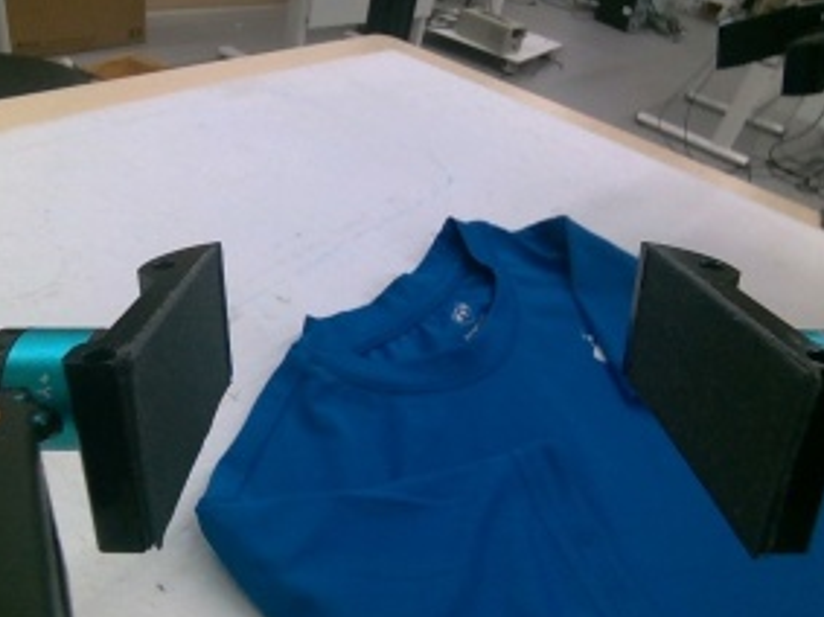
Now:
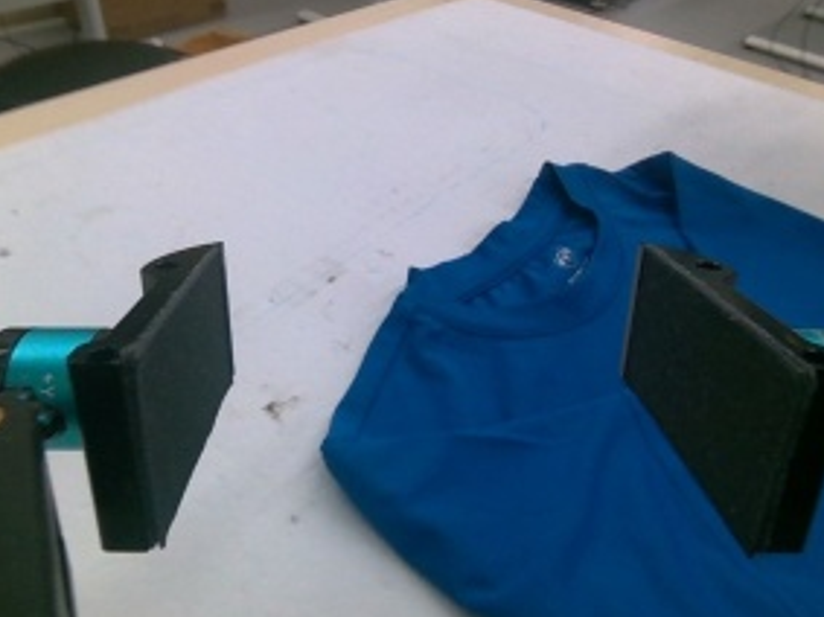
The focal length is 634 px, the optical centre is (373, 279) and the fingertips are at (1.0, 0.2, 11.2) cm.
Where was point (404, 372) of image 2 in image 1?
[292, 426]
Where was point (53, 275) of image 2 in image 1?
out of view
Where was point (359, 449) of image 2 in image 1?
[238, 510]
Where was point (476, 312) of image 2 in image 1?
[371, 365]
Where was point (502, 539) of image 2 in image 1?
[381, 608]
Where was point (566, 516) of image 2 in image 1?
[448, 582]
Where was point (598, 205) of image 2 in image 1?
[497, 263]
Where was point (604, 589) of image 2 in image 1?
out of view
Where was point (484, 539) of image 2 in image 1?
[363, 608]
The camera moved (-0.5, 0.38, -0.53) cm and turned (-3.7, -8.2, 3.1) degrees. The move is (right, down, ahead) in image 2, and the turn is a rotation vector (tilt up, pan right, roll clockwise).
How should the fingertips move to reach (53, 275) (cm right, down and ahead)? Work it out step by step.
Match in image 1: out of view, so can't triangulate
Estimated depth ≈ 27.8 cm
Right of the camera = (x − centre x) × depth / focal length = (53 − 373) × 27.8 / 634 = -14.0 cm
Down from the camera = (y − centre y) × depth / focal length = (275 − 279) × 27.8 / 634 = -0.2 cm
Offset = (right, down, depth) − fingertips = (-14.0, -0.2, 27.8) − (1.0, 0.2, 11.2) = (-15.0, -0.4, 16.6) cm
Between the fingers? no
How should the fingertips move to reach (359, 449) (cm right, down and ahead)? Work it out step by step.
Match in image 1: (238, 510)
Lens distortion: small
Corrected for the turn = (238, 510) rotated by (3.7, 8.2, -3.1) degrees = (343, 465)
Shift in x = 343 − 359 = -16 px
Pixels from centre = 343 − 373 = -30 px
Depth = (focal length × move right − pixels from centre × move ahead) / shift = (634 × (-0.5) − (-30) × (-0.53)) / (-16) = (-317 − 15.9) / (-16) = -332.9 / (-16) = 20.8 cm
Right of the camera = (x − centre x) × depth / focal length = (359 − 373) × 20.8 / 634 = -0.5 cm
Down from the camera = (y − centre y) × depth / focal length = (449 − 279) × 20.8 / 634 = 5.6 cm
Offset = (right, down, depth) − fingertips = (-0.5, 5.6, 20.8) − (1.0, 0.2, 11.2) = (-1.5, 5.4, 9.6) cm
Between the fingers? no
